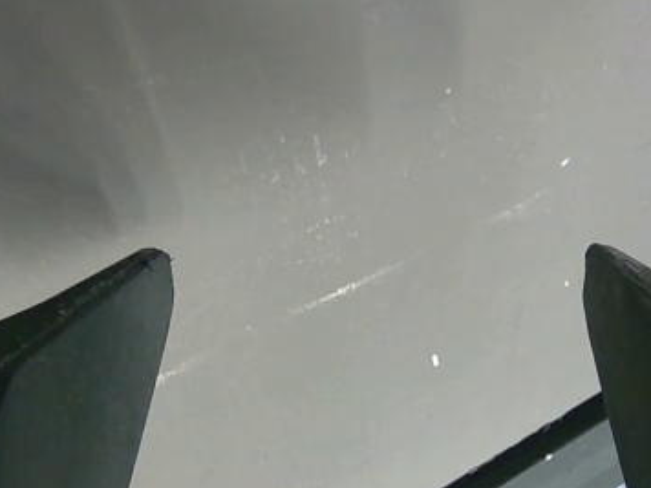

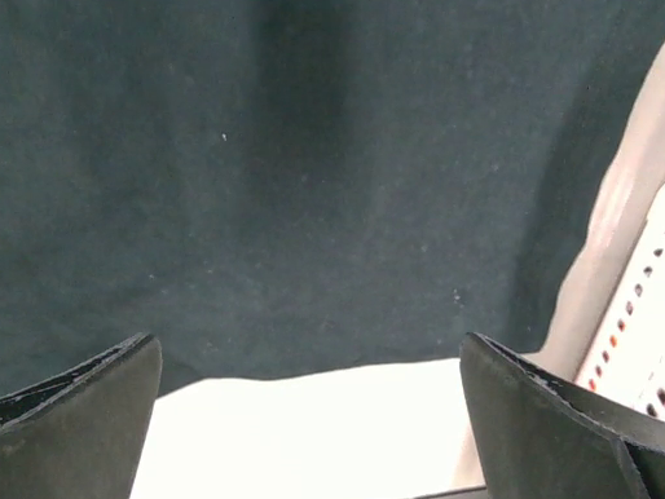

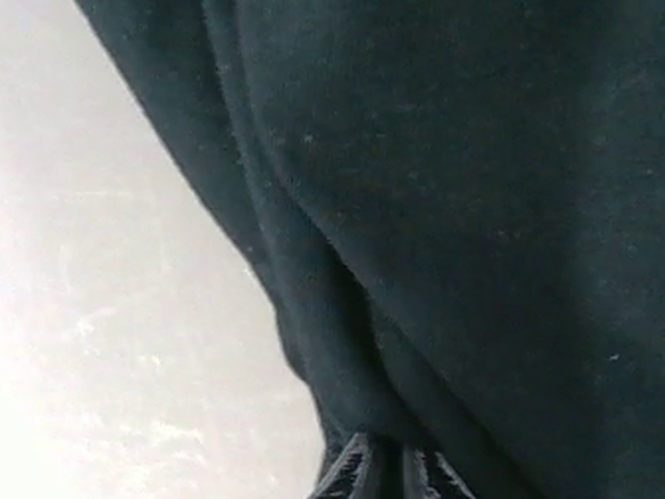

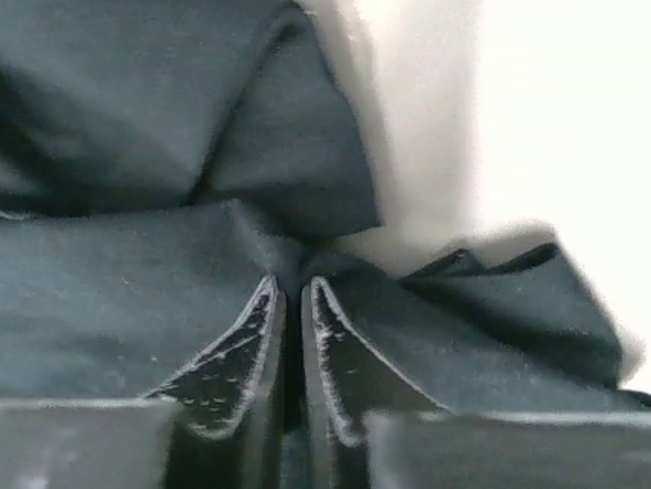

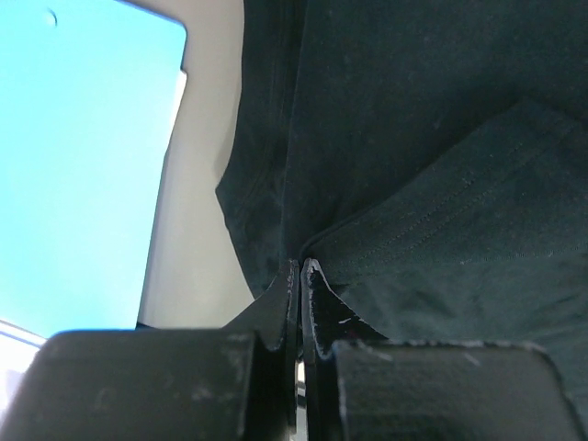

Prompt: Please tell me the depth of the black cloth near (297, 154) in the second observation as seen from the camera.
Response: 178 millimetres

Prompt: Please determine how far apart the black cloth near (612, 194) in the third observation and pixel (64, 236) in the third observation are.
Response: 100 millimetres

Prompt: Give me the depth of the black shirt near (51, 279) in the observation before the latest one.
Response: 171 millimetres

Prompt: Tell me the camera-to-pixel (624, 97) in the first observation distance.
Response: 217 millimetres

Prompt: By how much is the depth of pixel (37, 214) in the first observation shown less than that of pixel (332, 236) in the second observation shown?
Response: 51 millimetres

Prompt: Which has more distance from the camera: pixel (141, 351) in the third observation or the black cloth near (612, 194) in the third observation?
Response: Pixel (141, 351) in the third observation

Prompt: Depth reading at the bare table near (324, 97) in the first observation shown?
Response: 162 millimetres

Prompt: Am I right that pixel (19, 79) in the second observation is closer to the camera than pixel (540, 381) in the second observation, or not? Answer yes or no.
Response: No

